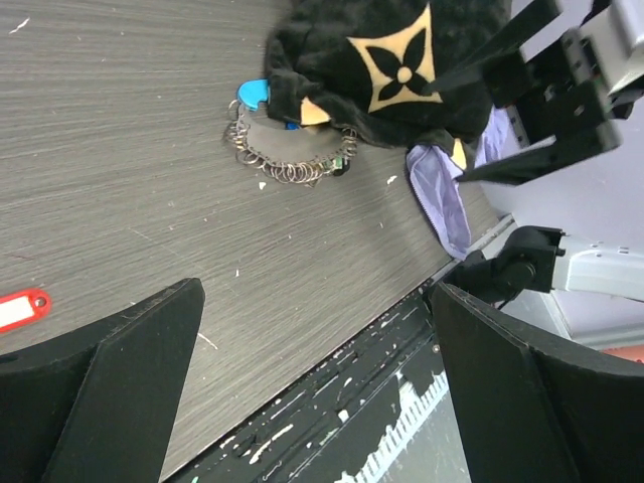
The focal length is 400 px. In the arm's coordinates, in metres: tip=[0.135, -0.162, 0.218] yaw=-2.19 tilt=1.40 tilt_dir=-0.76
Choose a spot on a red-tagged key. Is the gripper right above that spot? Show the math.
Red-tagged key: at (23, 307)
Going straight down, the gripper lands at: (147, 363)
Offset right in the image ~ -0.085 m
Offset up in the image ~ 0.025 m
Image right, in the arm's axes = (cos(yaw), sin(yaw)) = (cos(-2.19), sin(-2.19)) = (-0.580, -0.814)
Image up, in the arm's axes = (-sin(yaw), cos(yaw)) = (0.814, -0.580)
Move = offset right * image right + offset up * image up = -0.085 * (-0.580, -0.814) + 0.025 * (0.814, -0.580) = (0.070, 0.055) m
Goal = tip + move = (0.135, -0.162) + (0.070, 0.055) = (0.205, -0.107) m
Length of the move = sqrt(0.070**2 + 0.055**2) = 0.089 m
Lined up (within 0.02 m)? 0.089 >= 0.02, so no
